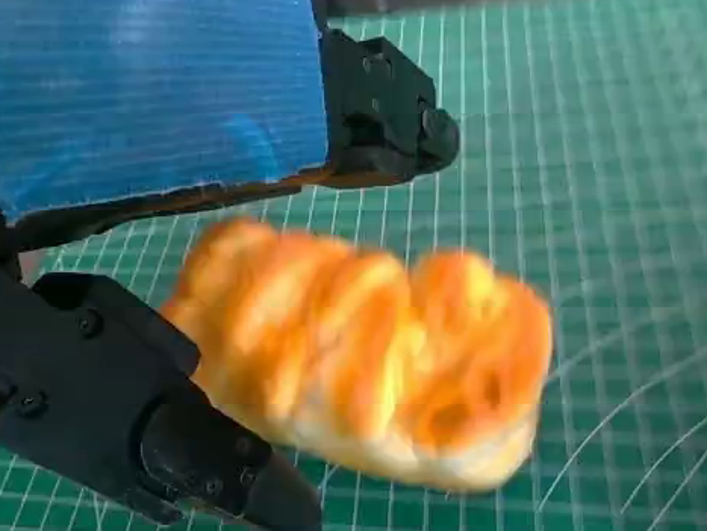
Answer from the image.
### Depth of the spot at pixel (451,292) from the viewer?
That's 152 millimeters.

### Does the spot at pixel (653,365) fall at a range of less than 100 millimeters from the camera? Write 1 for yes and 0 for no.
0

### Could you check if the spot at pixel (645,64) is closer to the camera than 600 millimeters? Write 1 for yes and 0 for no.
1

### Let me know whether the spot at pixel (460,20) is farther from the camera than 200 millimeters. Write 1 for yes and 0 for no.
1

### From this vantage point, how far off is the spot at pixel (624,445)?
About 164 millimeters from the camera.

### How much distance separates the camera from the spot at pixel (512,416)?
About 139 millimeters from the camera.

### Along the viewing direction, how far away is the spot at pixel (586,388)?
Approximately 174 millimeters.

